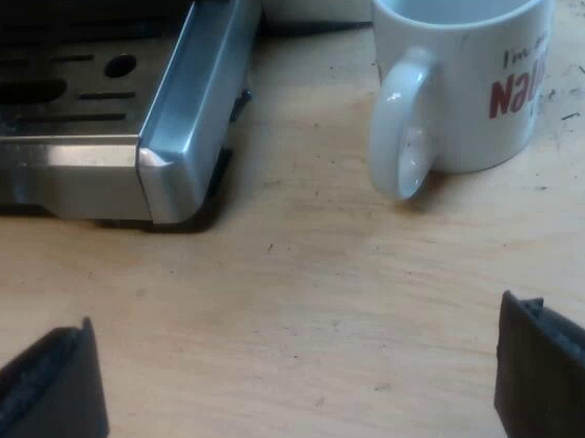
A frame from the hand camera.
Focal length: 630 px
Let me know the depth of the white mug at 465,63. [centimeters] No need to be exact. Around 27 cm
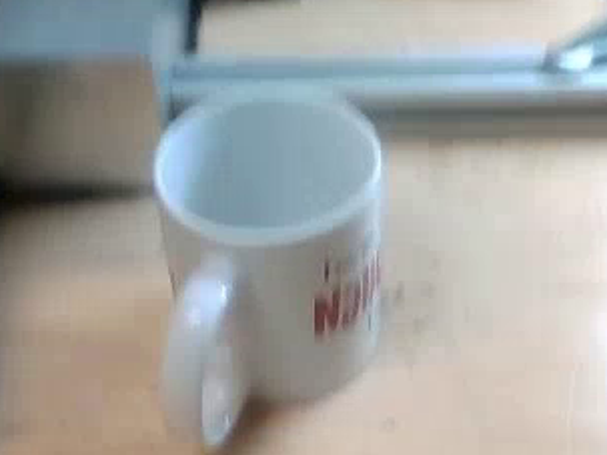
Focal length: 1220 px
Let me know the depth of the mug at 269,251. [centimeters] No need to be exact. Around 40 cm
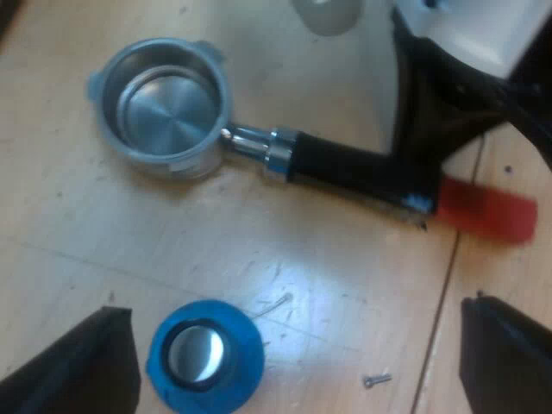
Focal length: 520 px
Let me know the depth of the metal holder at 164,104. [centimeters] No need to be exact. Around 25 cm
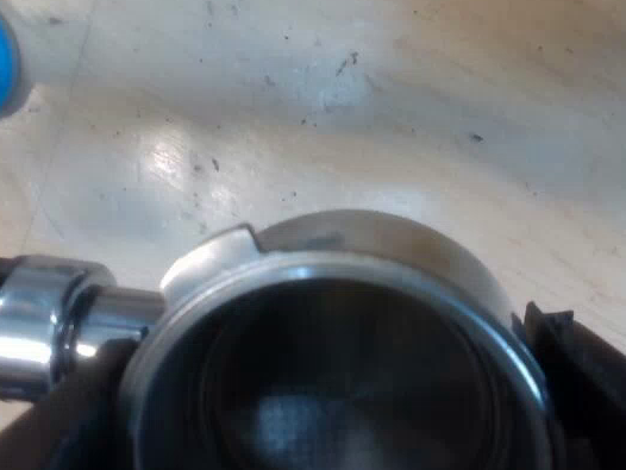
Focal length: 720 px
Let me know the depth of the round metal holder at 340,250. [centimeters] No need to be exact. Around 10 cm
